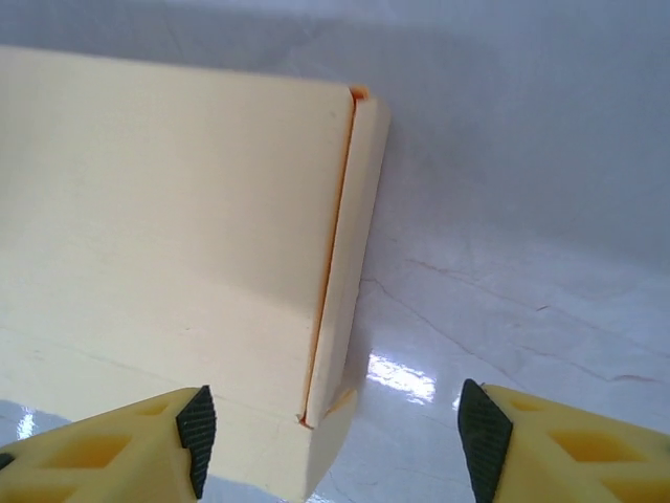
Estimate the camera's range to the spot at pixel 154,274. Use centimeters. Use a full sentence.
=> Along the camera's viewing axis, the spot at pixel 154,274 is 13.5 cm out.
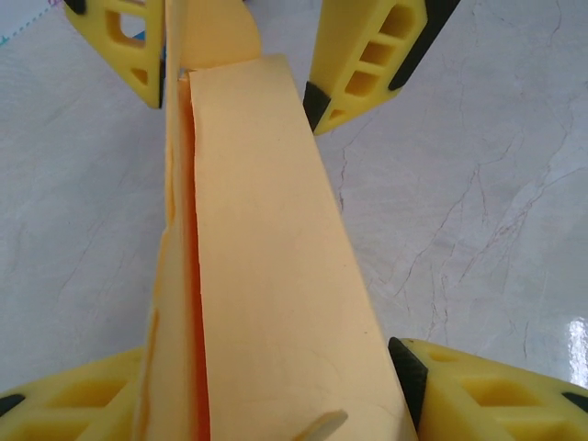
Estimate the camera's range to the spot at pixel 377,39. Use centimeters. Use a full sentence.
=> Along the camera's viewing axis, the spot at pixel 377,39 is 11.8 cm out.
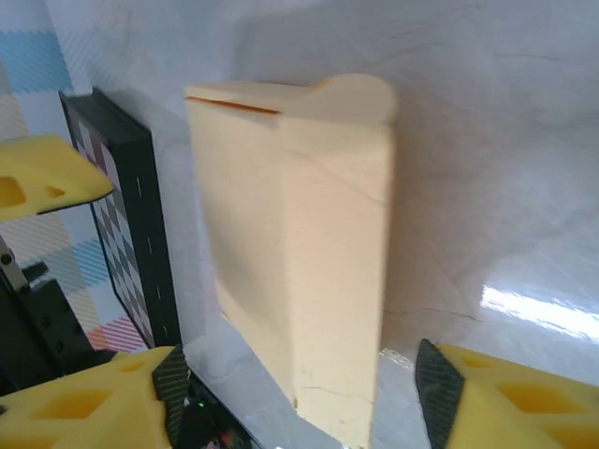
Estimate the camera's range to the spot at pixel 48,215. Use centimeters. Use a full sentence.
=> Along the camera's viewing axis, the spot at pixel 48,215 is 62.5 cm out.
